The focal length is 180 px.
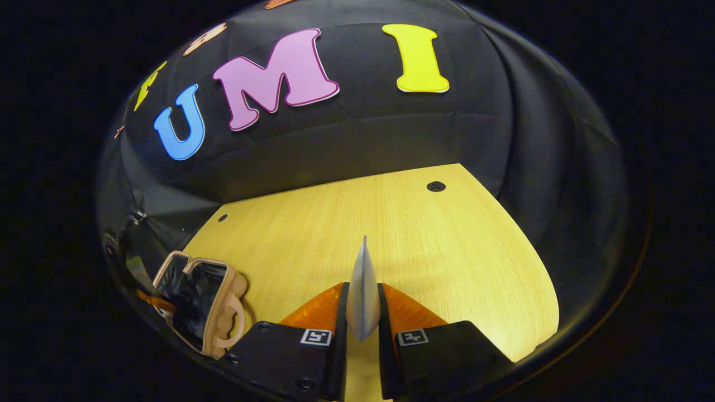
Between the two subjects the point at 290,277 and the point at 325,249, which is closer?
the point at 290,277

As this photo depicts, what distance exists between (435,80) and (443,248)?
488mm

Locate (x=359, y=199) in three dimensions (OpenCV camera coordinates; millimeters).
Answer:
(3, -21, 497)

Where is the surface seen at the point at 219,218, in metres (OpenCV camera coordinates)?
(-0.625, 0.063, 0.625)

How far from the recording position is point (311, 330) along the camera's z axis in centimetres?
6.5

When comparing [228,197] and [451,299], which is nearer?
[451,299]

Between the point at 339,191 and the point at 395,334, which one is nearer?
the point at 395,334

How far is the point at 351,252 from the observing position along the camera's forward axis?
0.351 meters

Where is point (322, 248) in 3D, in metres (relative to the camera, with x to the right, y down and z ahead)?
(-0.080, 0.105, 0.376)

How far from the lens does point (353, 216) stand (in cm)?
44.3

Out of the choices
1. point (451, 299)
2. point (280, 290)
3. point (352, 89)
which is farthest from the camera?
point (352, 89)

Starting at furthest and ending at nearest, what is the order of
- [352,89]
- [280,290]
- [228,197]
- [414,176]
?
[228,197] > [414,176] > [352,89] > [280,290]

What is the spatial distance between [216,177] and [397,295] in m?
0.784

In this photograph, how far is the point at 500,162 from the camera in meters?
0.512

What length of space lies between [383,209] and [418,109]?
0.333 metres

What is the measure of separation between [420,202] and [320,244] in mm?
269

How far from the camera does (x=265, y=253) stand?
15.56 inches

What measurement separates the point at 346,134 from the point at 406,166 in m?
0.226

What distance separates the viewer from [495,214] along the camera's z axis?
326 millimetres

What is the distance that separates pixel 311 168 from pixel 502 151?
71.0cm

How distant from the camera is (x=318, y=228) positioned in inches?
17.20

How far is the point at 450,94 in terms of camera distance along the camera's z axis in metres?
0.366

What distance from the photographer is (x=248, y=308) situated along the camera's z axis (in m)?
0.261
